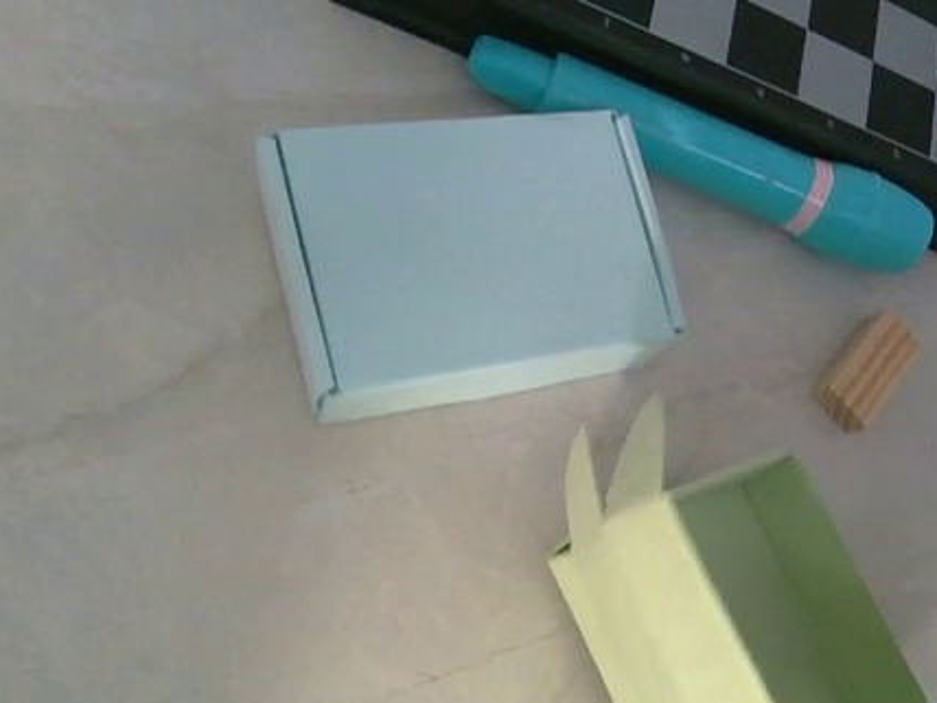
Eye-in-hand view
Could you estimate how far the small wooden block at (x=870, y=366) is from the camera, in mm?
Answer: 423 mm.
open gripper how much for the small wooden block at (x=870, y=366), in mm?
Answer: 32 mm.
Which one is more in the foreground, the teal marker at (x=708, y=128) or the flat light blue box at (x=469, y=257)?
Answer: The flat light blue box.
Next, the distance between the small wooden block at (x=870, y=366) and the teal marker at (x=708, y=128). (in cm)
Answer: 14.0 cm.
